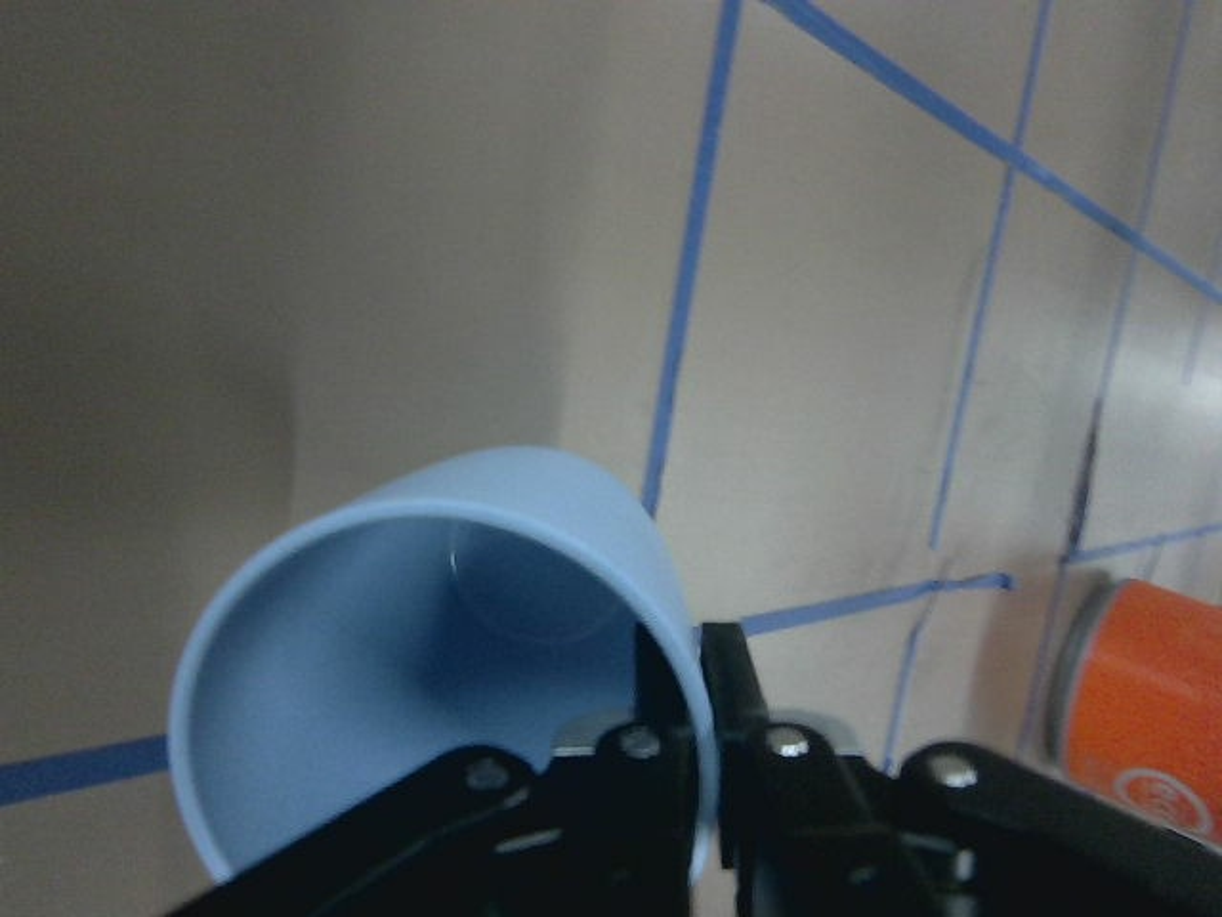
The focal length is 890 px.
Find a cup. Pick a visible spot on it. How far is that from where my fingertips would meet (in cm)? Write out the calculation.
Where the fingertips would meet: pixel (690, 672), depth ≈ 15.9 cm
Cup: pixel (464, 606), depth ≈ 22.9 cm
Forward = object depth - fingertip depth = 22.9 - 15.9 = 7.0 cm
Right of the fingertips ≈ -5.3 cm
Down from the fingertips ≈ 0.0 cm
Distance = √(forward² + right² + down²) = √(7.0² + (-5.3)² + 0.0²) = 8.8 cm
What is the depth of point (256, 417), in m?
0.22
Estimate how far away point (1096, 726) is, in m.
0.69
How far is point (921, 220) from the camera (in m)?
0.41
